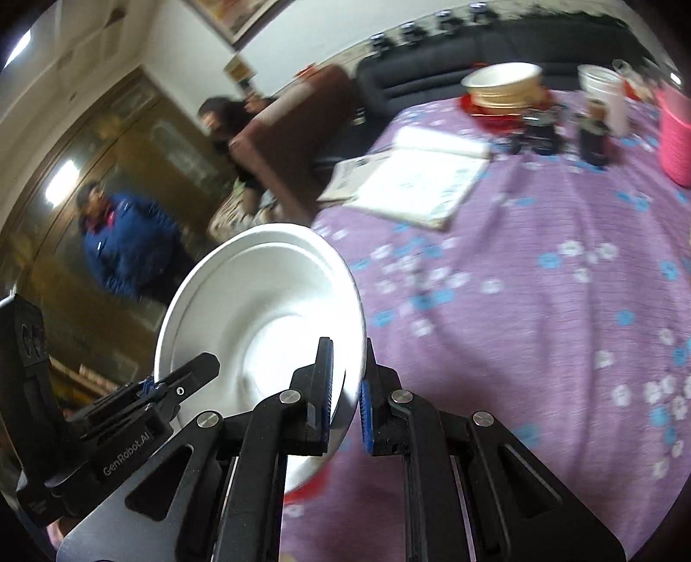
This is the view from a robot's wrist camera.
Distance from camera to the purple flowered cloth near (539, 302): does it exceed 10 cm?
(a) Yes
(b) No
a

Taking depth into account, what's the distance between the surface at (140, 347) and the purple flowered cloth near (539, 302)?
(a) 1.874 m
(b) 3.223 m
b

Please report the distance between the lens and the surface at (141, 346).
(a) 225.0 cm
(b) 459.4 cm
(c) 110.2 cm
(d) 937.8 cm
a

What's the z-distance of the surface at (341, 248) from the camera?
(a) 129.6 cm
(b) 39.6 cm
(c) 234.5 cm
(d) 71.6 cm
b

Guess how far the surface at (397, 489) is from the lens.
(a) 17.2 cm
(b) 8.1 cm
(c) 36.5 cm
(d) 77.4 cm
a

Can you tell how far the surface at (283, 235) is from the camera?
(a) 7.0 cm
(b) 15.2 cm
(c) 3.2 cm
b

